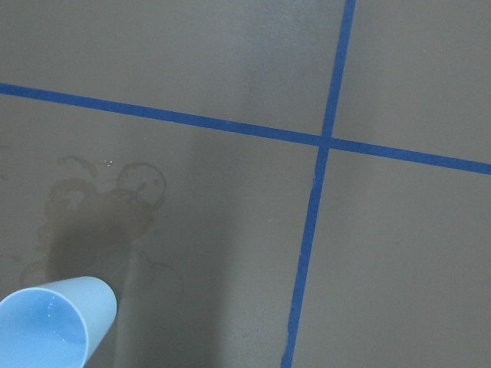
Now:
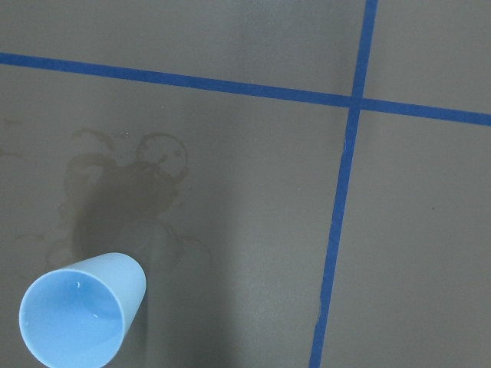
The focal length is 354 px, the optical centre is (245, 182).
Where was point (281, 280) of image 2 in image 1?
[251, 310]
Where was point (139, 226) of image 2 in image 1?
[114, 251]
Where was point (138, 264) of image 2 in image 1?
[110, 288]
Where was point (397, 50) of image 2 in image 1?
[363, 97]
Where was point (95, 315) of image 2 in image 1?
[63, 339]
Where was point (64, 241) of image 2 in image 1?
[39, 263]
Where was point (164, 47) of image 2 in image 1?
[150, 84]
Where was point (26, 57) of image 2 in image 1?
[21, 87]
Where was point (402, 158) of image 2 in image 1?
[368, 195]
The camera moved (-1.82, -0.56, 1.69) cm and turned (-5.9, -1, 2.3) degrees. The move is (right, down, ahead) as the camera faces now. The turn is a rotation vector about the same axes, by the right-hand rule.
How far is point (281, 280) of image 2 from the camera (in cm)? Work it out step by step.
Same point in image 1: (251, 310)
Lens distortion: small
Without the rotation = (251, 310) rotated by (5.9, 1, -2.3) degrees = (261, 270)
Parallax in x = 261 - 281 = -20 px
Pixels from centre = 261 - 245 = 16 px
Depth = (focal length · move right - pixels from centre · move ahead) / parallax = (354 · (-1.82) - 16 · 1.69) / (-20) = (-644.28 - 27.04) / (-20) = -671.32 / (-20) = 33.6 cm
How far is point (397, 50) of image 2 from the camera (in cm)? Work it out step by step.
Same point in image 1: (363, 97)
Lens distortion: small
Without the rotation = (363, 97) rotated by (5.9, 1, -2.3) degrees = (369, 52)
Parallax in x = 369 - 397 = -28 px
Pixels from centre = 369 - 245 = 124 px
Depth = (focal length · move right - pixels from centre · move ahead) / parallax = (354 · (-1.82) - 124 · 1.69) / (-28) = (-644.28 - 209.56) / (-28) = -853.84 / (-28) = 30.5 cm
